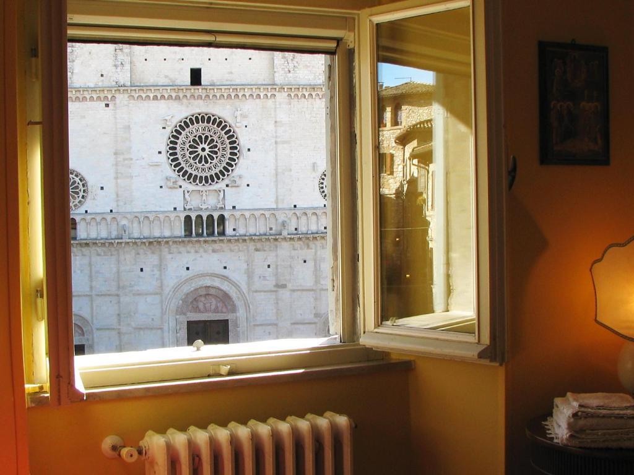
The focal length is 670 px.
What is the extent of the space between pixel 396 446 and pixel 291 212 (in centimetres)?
1438

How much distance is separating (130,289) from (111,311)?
69cm

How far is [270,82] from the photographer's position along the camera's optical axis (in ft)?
52.6

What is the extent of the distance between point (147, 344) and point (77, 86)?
625 centimetres

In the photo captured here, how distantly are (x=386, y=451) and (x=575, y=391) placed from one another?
0.57 m

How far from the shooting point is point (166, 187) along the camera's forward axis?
1588 cm

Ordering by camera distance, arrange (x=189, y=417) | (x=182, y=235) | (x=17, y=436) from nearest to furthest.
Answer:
(x=17, y=436) < (x=189, y=417) < (x=182, y=235)

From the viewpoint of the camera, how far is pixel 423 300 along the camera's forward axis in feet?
6.30

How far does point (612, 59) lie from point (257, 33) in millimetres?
1009

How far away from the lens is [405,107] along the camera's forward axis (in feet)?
6.29

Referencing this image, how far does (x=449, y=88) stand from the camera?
6.02 feet

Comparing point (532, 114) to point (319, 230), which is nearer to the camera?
point (532, 114)

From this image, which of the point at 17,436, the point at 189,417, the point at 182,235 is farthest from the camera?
the point at 182,235

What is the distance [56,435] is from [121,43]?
1076mm

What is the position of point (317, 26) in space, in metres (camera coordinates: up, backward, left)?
(0.61, -1.94, 0.00)

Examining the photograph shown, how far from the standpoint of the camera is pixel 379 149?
6.31 feet

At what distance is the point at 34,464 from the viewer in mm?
1622

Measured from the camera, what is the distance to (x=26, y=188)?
5.15 feet

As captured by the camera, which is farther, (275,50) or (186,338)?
(186,338)

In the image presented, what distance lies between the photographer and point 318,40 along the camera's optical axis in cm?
201

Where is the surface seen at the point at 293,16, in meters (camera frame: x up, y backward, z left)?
(0.63, -1.92, 0.07)

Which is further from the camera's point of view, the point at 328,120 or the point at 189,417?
the point at 328,120

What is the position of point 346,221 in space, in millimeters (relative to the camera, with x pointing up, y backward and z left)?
(49, -2033, -89)
